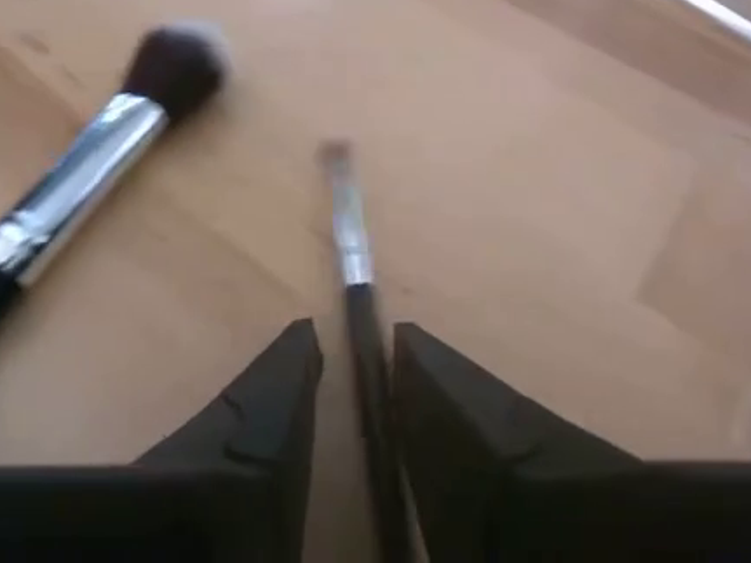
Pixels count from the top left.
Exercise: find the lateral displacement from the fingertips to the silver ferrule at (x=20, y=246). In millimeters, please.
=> left 58 mm
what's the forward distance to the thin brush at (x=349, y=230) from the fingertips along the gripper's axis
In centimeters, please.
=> around 0.6 cm
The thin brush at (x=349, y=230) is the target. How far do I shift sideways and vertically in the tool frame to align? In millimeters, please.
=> left 1 mm, up 22 mm
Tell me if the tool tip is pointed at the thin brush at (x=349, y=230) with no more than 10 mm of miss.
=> no
